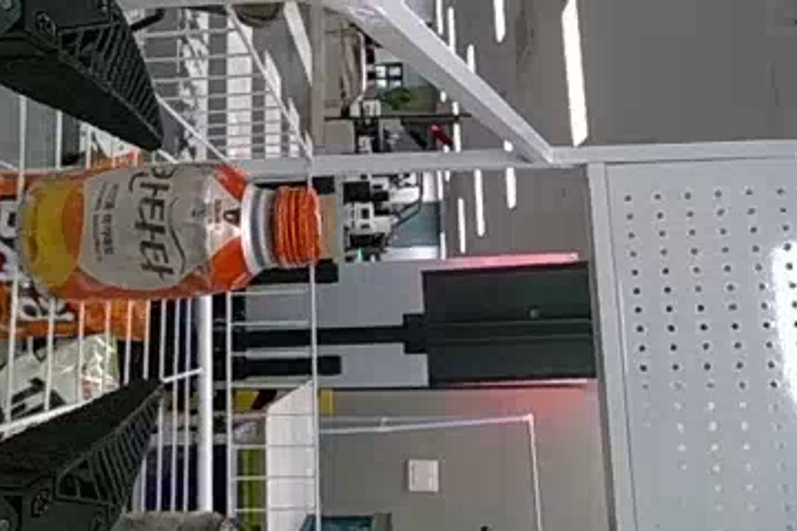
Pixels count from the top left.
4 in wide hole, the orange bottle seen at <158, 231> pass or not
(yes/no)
yes
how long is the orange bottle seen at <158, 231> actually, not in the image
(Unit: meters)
My estimate is 0.127 m.
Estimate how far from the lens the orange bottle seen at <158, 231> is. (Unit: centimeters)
The depth is 19.8 cm.
